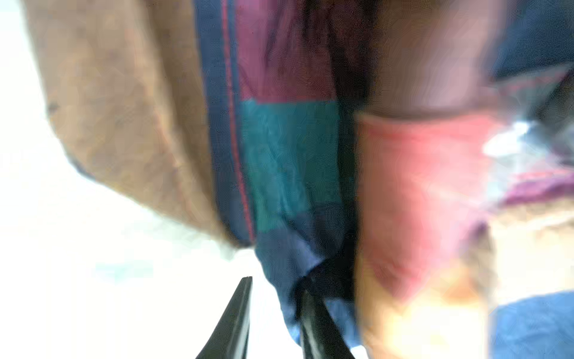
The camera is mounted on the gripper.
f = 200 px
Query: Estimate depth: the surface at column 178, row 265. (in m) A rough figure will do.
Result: 0.10 m
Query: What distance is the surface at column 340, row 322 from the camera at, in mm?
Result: 84 mm
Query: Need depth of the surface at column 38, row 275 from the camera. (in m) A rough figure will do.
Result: 0.08 m
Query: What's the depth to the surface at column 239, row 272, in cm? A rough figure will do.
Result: 11 cm
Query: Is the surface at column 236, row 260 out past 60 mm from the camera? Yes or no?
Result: Yes
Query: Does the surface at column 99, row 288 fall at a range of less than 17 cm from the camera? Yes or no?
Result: Yes
